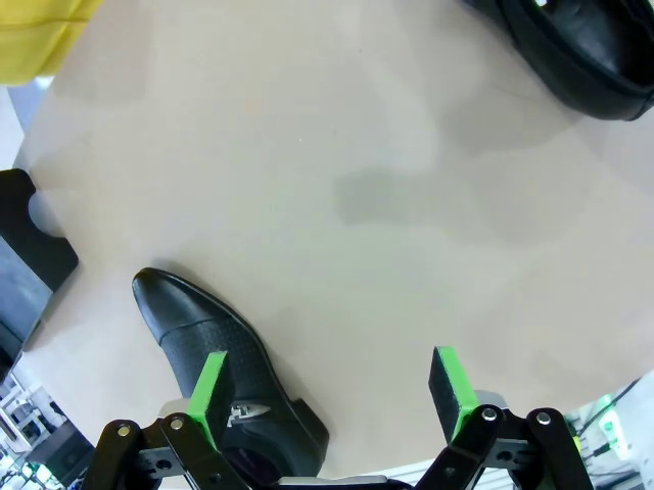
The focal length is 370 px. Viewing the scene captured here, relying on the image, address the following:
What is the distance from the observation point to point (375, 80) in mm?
235

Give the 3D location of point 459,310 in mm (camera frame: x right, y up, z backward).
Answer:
(106, -47, -283)

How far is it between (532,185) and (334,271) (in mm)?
167

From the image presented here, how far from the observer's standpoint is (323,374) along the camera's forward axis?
0.348 metres

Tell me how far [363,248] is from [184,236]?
0.168 meters

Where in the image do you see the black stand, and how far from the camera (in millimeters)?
[30,246], 341 millimeters

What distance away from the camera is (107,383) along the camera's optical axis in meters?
0.492

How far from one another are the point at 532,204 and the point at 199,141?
0.266 m

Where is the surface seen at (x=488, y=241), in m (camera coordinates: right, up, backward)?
(0.119, 0.008, -0.256)

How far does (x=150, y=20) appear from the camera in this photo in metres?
0.256

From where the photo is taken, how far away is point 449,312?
11.28 inches

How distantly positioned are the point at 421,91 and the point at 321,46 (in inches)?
3.05

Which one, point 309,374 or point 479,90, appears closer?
point 479,90

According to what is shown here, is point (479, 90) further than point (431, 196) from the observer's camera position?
No

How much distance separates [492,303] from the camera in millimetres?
273

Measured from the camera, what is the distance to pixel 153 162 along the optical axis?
1.015 ft

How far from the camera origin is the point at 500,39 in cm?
19.9

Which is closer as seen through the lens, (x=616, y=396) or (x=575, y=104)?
(x=575, y=104)
